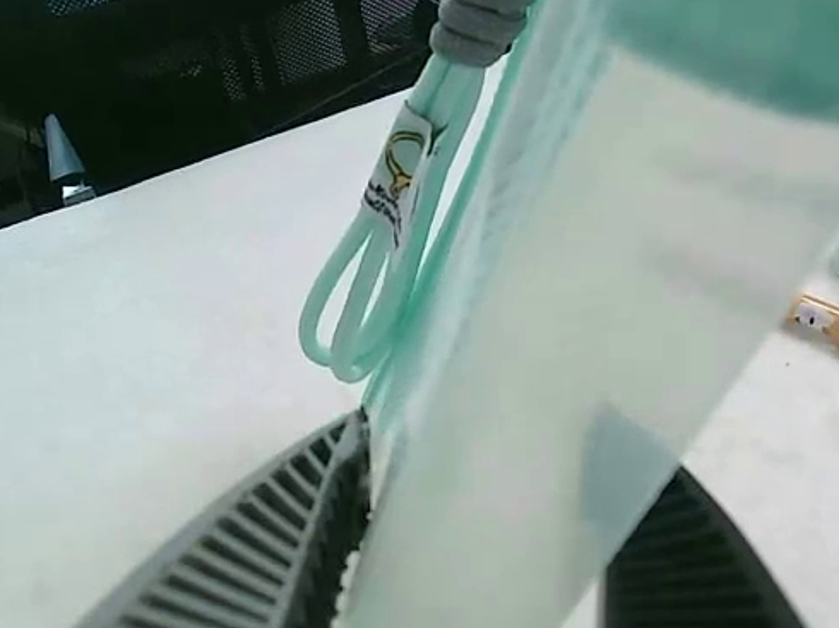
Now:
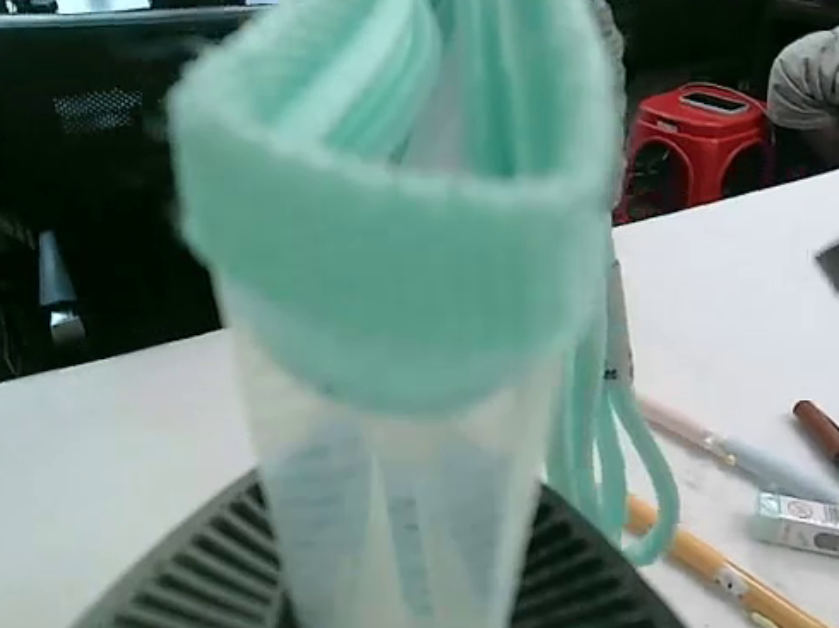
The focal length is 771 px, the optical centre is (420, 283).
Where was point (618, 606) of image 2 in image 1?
on the gripper
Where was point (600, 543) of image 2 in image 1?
on the gripper
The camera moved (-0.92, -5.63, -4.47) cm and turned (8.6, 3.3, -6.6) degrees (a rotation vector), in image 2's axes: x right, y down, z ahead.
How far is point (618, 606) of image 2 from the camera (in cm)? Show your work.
Match in image 1: it moves with the camera, so can't triangulate
Depth ≈ 8.8 cm
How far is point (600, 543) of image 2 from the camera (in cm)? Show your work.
Match in image 1: it moves with the camera, so can't triangulate
Depth ≈ 9.7 cm
